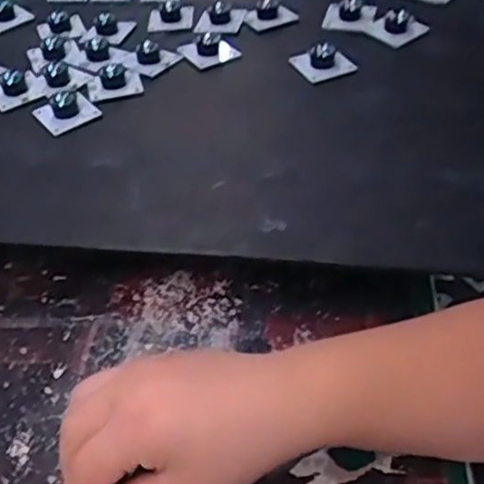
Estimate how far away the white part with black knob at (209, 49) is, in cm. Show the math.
Edge pixels: (177, 50), (241, 53)
Physical size ≈ 5.7 cm
Size in the image = √((241 − 177)² + (53 − 50)²) = 64 px
Focal length ≈ 670 px
Depth = focal length × physical size / size in the image = 670 × 5.7 / 64 = 59.7 cm
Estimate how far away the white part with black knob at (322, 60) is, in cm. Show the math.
Edge pixels: (288, 60), (357, 68)
Physical size ≈ 5.9 cm
Size in the image = √((357 − 288)² + (68 − 60)²) = 69 px
Depth = focal length × physical size / size in the image = 670 × 5.9 / 69 = 57.3 cm
